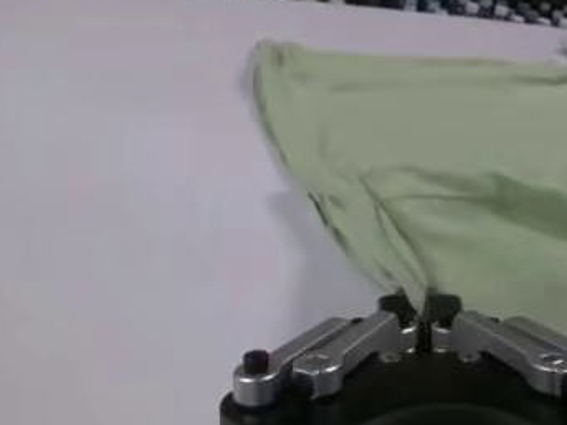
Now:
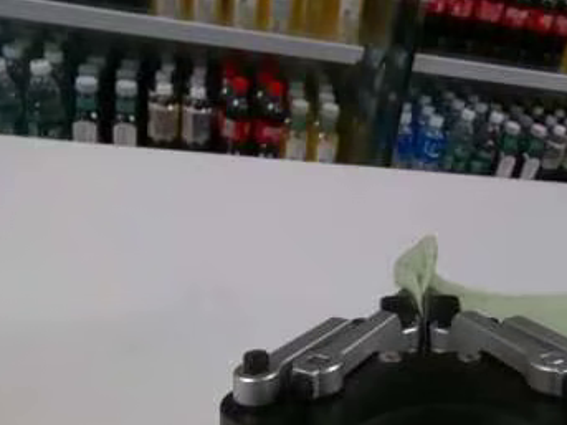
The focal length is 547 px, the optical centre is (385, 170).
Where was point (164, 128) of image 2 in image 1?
hidden
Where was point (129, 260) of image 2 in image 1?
[132, 47]
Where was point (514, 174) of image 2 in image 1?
hidden
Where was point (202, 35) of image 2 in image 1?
out of view
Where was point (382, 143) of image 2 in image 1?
hidden
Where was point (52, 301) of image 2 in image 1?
[72, 64]
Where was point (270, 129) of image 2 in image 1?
hidden
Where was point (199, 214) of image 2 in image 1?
[190, 25]
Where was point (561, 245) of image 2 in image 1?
[508, 62]
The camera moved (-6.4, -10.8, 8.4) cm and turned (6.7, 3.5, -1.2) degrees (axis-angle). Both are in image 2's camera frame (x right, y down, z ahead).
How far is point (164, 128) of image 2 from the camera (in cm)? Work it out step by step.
Match in image 1: hidden, so can't triangulate
Depth by eye ≈ 115.6 cm
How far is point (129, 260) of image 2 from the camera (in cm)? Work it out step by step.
Match in image 1: (132, 47)
Lens distortion: small
With the camera's turn undone = (132, 47) rotated by (-6.7, -3.5, 1.2) degrees = (98, 104)
Shift in y = 104 − 260 = -156 px
Pixels from centre = 104 − 170 = -66 px
Depth = (focal length × move down − pixels from centre × move ahead) ÷ shift = (547 × (-10.8) − (-66) × 8.4) ÷ (-156) = (-5907.6 − (-554.4)) ÷ (-156) = -5353.2 ÷ (-156) = 34.3 cm
